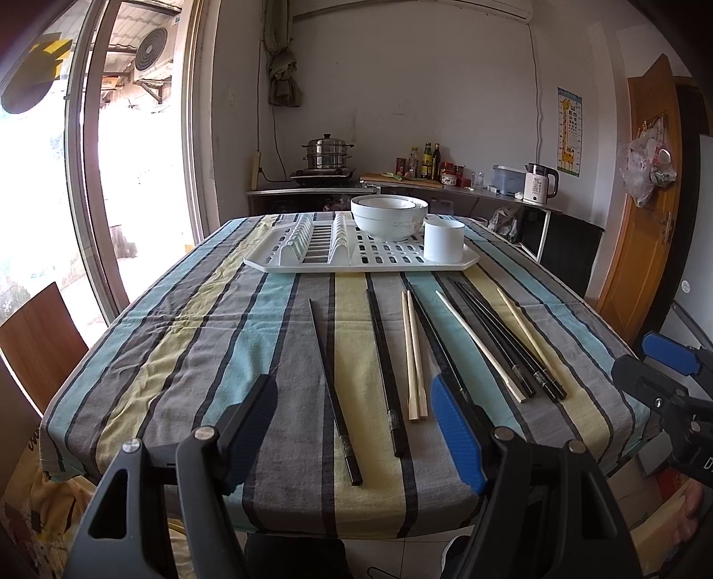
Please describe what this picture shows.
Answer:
The picture shows a table with a striped cloth on which chopsticks and a white dish rack holding a bowl and a cup are arranged, with black and blue gripper parts in the foreground and a kitchen counter behind.
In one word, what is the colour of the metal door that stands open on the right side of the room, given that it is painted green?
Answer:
Brown
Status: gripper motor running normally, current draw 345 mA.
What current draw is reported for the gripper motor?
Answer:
The reported current draw is 345 mA.
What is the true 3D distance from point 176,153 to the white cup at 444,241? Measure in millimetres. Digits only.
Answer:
1359
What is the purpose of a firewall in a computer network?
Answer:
A firewall monitors network traffic and blocks connections that are not permitted by its security rules.
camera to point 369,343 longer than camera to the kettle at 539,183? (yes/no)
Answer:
No.
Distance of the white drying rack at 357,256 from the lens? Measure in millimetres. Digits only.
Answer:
450
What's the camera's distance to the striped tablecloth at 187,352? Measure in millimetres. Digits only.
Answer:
248
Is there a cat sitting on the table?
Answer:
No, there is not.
